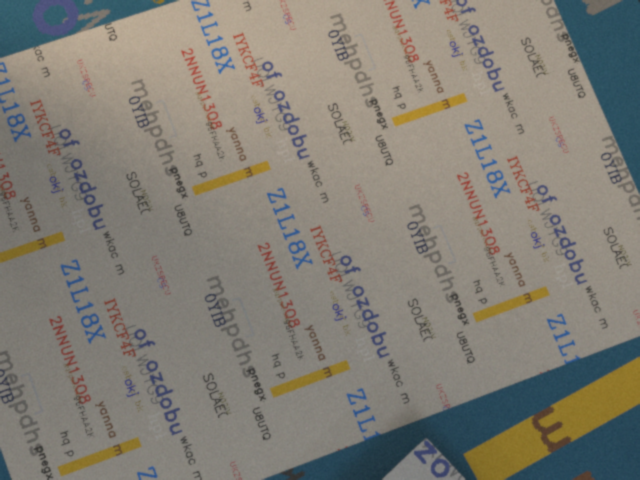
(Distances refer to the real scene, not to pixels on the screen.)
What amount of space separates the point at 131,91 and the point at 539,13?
18.7 centimetres

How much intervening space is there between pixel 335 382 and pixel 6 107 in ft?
0.60

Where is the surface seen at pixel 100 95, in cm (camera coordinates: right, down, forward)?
(-9.5, -6.3, 79.9)

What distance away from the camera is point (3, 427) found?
2.487 ft

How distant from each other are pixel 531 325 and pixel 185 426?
0.508 ft

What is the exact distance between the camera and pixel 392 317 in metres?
0.79

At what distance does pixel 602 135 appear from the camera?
81.9cm

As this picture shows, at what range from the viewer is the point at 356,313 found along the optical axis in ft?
2.58

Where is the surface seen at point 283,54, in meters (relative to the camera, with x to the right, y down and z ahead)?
(-0.016, -0.082, 0.813)

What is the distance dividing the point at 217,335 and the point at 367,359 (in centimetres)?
6.4

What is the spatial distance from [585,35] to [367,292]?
0.16 meters

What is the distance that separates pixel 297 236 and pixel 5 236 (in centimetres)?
12.4

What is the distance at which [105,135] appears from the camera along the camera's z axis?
2.607ft

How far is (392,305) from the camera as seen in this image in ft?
2.59

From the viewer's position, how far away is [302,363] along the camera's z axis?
2.554 feet

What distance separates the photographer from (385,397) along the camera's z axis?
779mm

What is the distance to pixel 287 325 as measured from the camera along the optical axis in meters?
0.78

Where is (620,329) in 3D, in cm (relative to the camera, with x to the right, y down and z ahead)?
(13.0, 3.9, 79.7)
